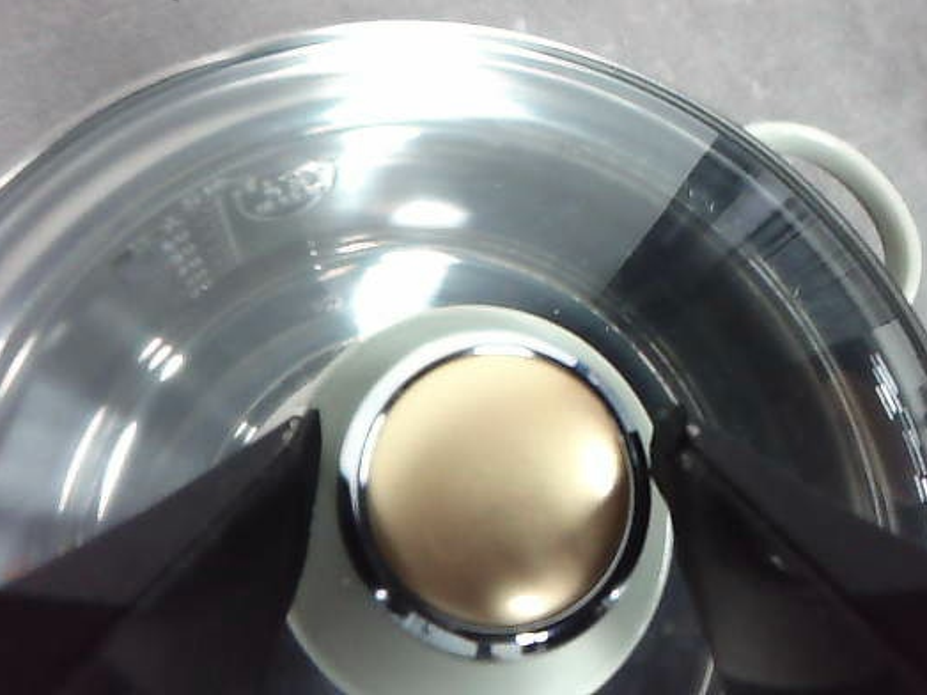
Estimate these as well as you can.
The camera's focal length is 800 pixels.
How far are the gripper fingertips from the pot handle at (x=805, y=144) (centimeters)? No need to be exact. about 15 cm
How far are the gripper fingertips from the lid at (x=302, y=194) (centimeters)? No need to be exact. about 11 cm
